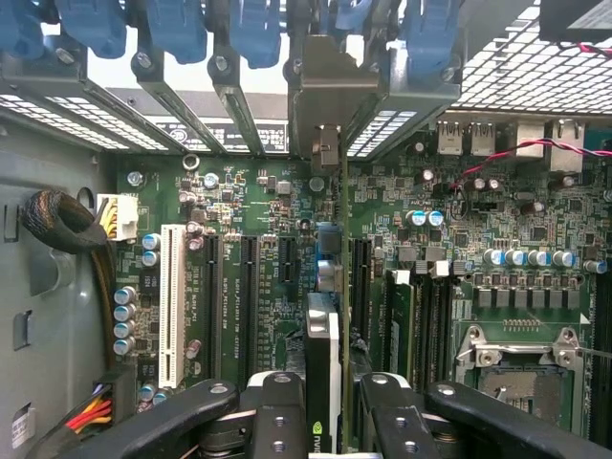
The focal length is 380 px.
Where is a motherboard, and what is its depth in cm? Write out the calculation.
Pixel: (472, 292)
Edge pixels: (117, 262), (595, 289)
Size in the image = sqrt((595 - 117)^2 + (289 - 262)^2) = 479 px
Actual size: about 27.4 cm
Distance = focal length * actual size / size in the image = 380 * 27.4 / 479 = 21.7 cm
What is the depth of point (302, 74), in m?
0.101
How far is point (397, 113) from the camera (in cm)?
11.8
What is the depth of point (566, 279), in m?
0.216
